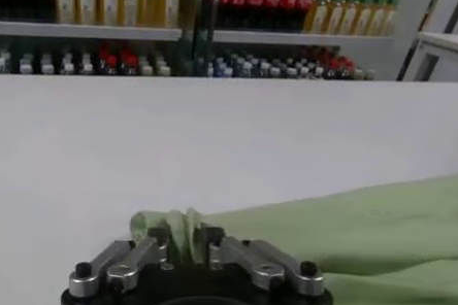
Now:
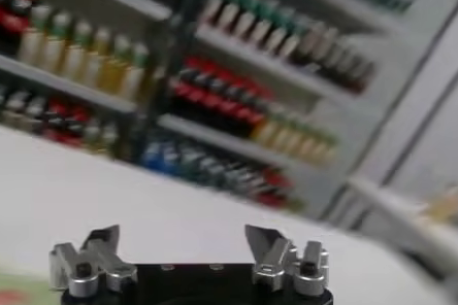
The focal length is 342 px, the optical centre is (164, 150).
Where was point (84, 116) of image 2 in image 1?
[134, 59]
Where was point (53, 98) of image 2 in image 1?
[99, 52]
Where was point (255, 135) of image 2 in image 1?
[308, 23]
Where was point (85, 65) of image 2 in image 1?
[122, 5]
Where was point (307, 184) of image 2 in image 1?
[370, 58]
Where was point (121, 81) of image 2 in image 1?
[161, 10]
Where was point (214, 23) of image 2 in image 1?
out of view
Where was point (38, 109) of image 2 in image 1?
[91, 65]
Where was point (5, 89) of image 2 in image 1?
[52, 57]
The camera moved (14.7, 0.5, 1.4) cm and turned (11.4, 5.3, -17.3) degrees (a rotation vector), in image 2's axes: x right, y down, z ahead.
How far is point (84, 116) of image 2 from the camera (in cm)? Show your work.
In image 1: (134, 59)
Lens distortion: small
Without the rotation = (134, 59) rotated by (-11.4, -5.3, 17.3) degrees = (122, 118)
Shift in x = 122 - 84 = 38 px
Pixels from centre = 122 - 164 = -42 px
Depth = (focal length · move right - pixels from centre · move ahead) / shift = (342 · 14.7 - (-42) · 1.4) / 38 = (5027.4 - (-58.8)) / 38 = 5086.2 / 38 = 133.8 cm
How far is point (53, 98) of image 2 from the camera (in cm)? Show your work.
In image 1: (99, 52)
Lens distortion: small
Without the rotation = (99, 52) rotated by (-11.4, -5.3, 17.3) degrees = (91, 102)
Shift in x = 91 - 53 = 38 px
Pixels from centre = 91 - 164 = -73 px
Depth = (focal length · move right - pixels from centre · move ahead) / shift = (342 · 14.7 - (-73) · 1.4) / 38 = (5027.4 - (-102.2)) / 38 = 5129.6 / 38 = 135.0 cm
